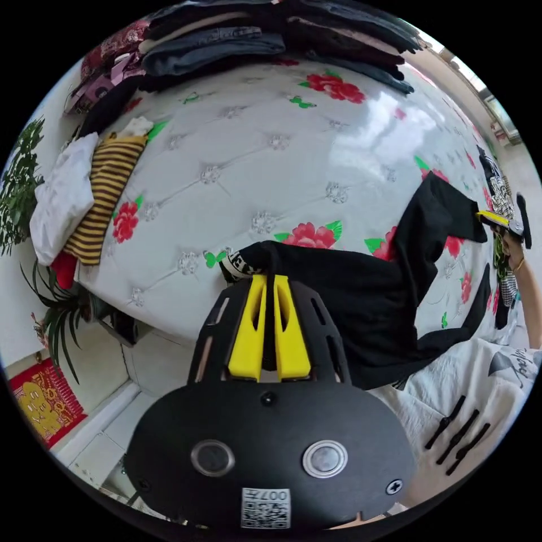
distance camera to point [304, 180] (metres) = 0.20
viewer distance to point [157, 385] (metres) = 1.04
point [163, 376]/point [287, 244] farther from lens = point [163, 376]
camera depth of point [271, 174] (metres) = 0.20
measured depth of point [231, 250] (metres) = 0.21
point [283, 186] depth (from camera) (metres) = 0.21
